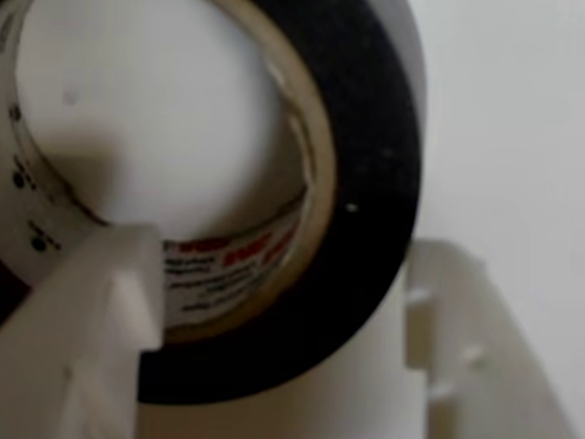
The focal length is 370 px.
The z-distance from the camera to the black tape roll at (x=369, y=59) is three inches.
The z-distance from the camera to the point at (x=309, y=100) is three inches.
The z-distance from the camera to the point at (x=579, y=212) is four inches.
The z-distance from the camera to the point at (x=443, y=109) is four inches.
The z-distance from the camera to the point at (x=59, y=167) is five inches.
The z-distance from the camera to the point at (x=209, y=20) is four inches.
